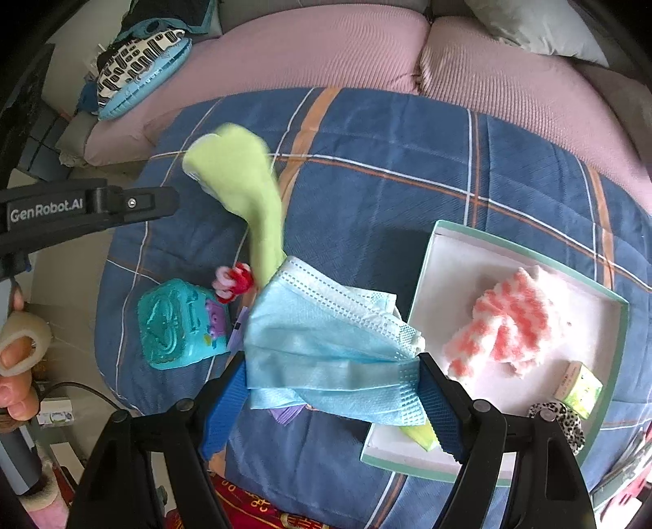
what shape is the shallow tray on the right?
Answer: rectangular
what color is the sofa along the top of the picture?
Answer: dusty pink
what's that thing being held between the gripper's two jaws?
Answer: it's a disposable face mask.
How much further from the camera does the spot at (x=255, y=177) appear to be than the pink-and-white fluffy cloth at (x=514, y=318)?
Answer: About 4.2cm.
